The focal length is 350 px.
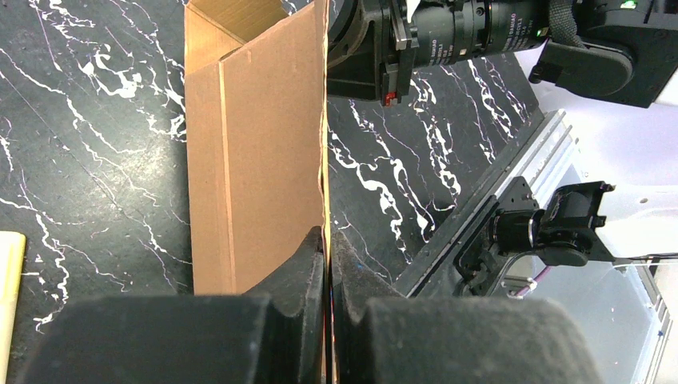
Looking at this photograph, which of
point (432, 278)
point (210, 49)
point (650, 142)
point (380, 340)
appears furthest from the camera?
point (650, 142)

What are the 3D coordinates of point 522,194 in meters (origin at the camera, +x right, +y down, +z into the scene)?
(0.295, -0.001, 0.535)

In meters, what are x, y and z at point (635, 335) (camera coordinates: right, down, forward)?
(0.606, 0.281, 0.683)

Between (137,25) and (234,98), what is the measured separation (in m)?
0.165

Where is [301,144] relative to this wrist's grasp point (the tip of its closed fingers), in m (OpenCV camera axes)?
(-0.012, -0.041, 0.012)

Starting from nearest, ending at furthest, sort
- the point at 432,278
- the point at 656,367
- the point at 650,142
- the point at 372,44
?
the point at 372,44, the point at 432,278, the point at 650,142, the point at 656,367

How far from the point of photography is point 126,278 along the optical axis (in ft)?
0.893

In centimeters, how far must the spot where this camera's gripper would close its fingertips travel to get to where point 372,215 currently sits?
25.1

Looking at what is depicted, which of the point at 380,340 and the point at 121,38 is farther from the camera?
the point at 121,38

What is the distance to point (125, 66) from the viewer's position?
28.5cm

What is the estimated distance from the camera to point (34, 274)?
0.802ft

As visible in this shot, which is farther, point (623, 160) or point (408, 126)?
point (623, 160)

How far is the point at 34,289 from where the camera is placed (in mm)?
243

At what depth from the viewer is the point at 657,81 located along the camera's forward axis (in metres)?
0.218

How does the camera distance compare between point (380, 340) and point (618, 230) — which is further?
point (618, 230)

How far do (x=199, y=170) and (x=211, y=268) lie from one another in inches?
2.77

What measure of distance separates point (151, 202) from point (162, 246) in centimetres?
3.7

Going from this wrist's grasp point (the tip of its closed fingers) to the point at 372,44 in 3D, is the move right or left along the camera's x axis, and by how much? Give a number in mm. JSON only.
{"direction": "right", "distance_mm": 32}

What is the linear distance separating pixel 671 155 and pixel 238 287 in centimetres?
70.4

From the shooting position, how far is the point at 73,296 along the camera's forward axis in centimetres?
25.4

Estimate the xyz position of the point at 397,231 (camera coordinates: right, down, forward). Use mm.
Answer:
(78, 43, 413)

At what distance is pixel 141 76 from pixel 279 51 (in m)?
0.183

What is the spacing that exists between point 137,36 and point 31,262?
7.70 inches

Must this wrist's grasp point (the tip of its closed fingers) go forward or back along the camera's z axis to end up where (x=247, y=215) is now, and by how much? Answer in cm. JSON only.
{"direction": "forward", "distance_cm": 4.9}

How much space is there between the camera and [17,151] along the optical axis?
9.70 inches

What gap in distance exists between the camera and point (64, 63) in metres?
0.264

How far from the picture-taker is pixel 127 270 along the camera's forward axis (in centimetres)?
27.3
